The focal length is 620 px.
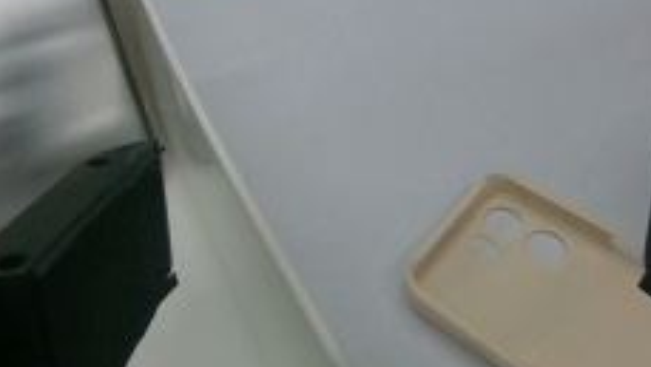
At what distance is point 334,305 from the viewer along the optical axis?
25.2cm

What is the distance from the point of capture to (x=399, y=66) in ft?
1.170

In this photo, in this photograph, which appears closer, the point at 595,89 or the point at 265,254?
the point at 265,254

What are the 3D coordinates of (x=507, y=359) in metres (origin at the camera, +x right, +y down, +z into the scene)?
(0.068, 0.065, 0.233)

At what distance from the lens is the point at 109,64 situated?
275 mm

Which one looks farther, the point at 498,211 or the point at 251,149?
the point at 251,149

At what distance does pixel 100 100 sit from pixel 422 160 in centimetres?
15.2

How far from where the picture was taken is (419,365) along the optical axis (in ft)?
0.775

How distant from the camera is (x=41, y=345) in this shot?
68 millimetres

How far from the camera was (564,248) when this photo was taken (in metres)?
0.269

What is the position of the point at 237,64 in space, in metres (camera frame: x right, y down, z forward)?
(-0.051, -0.070, 0.358)

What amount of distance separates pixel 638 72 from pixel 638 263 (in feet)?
0.469

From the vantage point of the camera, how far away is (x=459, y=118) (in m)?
0.326

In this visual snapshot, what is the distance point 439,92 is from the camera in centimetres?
34.1

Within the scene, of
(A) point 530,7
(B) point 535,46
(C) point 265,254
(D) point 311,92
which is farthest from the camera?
(A) point 530,7

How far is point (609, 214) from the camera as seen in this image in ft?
0.925

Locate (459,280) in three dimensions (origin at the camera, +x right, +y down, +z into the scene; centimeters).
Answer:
(5.6, 4.0, 25.9)

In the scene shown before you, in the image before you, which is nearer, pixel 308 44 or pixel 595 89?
pixel 595 89

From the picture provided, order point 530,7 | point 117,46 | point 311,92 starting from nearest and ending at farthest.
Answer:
point 117,46, point 311,92, point 530,7

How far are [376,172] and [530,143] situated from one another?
0.083m

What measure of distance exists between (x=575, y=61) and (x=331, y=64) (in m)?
0.148

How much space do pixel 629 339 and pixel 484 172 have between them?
0.324 ft
